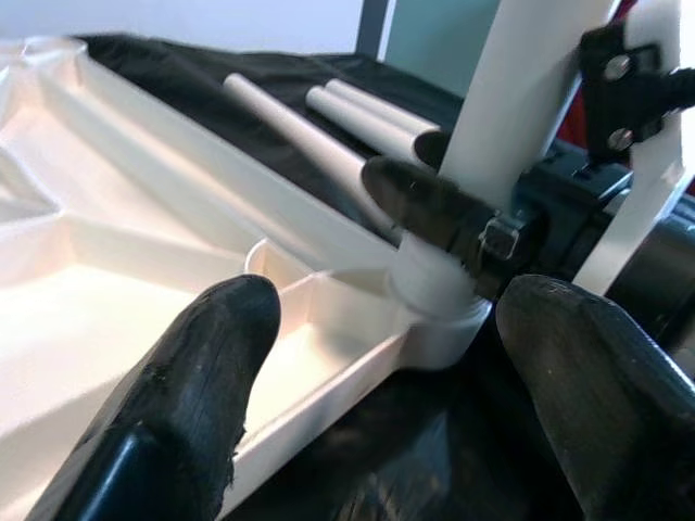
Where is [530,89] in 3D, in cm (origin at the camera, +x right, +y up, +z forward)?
(6.3, 6.0, 15.6)

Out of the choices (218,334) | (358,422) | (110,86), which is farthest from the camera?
(110,86)

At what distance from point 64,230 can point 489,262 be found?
0.18m

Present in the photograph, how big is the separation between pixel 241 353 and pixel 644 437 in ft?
0.20

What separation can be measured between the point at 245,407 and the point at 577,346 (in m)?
0.06

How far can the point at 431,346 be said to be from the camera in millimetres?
205

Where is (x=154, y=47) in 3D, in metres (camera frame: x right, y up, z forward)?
(-0.200, 0.216, 0.446)

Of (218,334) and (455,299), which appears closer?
(218,334)

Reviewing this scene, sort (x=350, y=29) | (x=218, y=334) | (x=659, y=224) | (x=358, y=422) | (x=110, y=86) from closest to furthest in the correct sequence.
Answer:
1. (x=218, y=334)
2. (x=659, y=224)
3. (x=358, y=422)
4. (x=110, y=86)
5. (x=350, y=29)

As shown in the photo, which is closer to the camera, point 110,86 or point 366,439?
point 366,439

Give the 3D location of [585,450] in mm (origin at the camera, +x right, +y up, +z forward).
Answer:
(37, -31, 71)

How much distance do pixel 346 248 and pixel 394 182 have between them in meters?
0.05

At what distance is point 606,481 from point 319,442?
0.13m

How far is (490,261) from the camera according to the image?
0.16 m

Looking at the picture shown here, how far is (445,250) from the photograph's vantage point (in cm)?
17.7

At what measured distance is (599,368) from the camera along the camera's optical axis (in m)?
0.07

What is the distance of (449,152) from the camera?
0.607 feet

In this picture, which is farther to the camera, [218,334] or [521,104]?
[521,104]

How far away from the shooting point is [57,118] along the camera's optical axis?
313 millimetres

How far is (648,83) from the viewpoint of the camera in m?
0.13

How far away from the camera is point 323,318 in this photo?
215 mm

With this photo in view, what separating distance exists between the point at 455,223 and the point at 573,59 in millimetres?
68

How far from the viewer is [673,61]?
128 mm
